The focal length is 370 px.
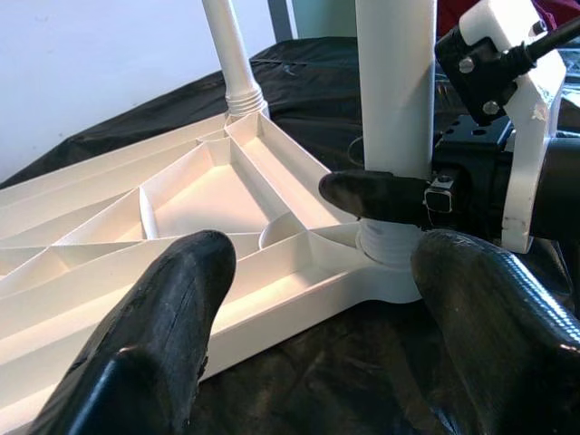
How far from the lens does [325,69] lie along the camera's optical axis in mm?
594

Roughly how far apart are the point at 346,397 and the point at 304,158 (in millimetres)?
201

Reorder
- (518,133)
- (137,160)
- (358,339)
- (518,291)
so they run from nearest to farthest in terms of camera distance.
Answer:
(518,291) < (518,133) < (358,339) < (137,160)

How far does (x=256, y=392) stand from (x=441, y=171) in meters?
0.152

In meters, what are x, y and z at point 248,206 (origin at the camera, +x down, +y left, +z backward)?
(-0.009, 0.038, -0.317)

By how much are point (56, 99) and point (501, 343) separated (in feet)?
2.147

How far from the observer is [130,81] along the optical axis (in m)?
0.619

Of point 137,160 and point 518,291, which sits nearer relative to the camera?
point 518,291

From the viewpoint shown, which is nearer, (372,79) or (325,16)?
(372,79)

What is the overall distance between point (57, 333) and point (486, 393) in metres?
0.249

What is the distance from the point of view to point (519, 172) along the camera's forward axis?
153 millimetres

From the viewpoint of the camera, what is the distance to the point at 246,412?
0.195 meters

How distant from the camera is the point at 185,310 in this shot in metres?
0.070

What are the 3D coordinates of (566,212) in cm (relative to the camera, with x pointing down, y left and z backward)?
(-0.1, -11.0, -14.9)

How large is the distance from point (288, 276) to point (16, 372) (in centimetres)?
15.9

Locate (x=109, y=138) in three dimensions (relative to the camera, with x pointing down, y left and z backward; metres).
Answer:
(-0.111, 0.261, -0.523)

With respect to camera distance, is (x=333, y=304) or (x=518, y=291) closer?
(x=518, y=291)

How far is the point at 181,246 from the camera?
83 mm

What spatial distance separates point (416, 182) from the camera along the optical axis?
18.0 cm

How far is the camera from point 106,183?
36.5cm

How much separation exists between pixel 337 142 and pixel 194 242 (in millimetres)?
323

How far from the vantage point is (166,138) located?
15.40 inches

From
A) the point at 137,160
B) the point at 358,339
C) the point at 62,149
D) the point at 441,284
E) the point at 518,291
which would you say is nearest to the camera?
the point at 518,291
